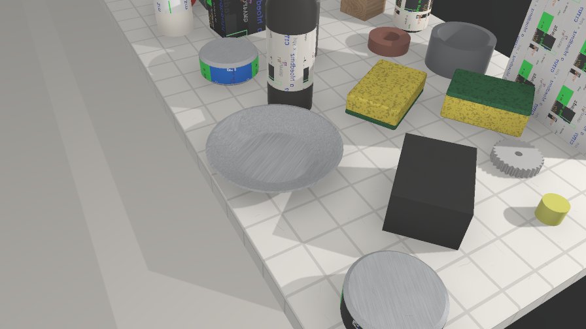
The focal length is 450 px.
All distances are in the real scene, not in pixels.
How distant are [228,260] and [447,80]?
102.5 centimetres

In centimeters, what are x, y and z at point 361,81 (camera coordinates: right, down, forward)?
(9.1, -11.1, 59.7)

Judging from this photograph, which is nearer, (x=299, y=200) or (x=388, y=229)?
(x=388, y=229)

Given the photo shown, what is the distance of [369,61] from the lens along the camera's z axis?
697mm

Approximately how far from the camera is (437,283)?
0.366m

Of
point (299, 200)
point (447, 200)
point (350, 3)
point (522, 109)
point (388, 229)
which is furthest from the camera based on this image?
point (350, 3)

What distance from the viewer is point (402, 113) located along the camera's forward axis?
1.874 feet

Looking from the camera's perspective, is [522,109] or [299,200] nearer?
[299,200]

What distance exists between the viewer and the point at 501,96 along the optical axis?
0.561 meters

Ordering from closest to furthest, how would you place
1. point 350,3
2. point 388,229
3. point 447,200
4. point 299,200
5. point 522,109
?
1. point 447,200
2. point 388,229
3. point 299,200
4. point 522,109
5. point 350,3

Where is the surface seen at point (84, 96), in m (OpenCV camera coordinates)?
(-0.998, -0.326, 2.148)

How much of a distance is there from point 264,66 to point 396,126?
0.230 meters

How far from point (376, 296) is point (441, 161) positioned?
0.163 m

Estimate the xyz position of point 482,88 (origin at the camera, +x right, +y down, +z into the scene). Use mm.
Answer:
(241, -97, 573)

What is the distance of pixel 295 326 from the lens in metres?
0.391

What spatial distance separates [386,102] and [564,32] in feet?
0.710

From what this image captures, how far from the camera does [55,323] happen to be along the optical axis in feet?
4.277

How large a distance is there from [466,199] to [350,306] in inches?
5.91

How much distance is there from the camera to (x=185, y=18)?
0.732 m

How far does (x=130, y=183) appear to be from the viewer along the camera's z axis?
1.725m

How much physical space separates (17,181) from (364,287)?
1.758 meters

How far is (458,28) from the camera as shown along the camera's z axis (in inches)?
27.30
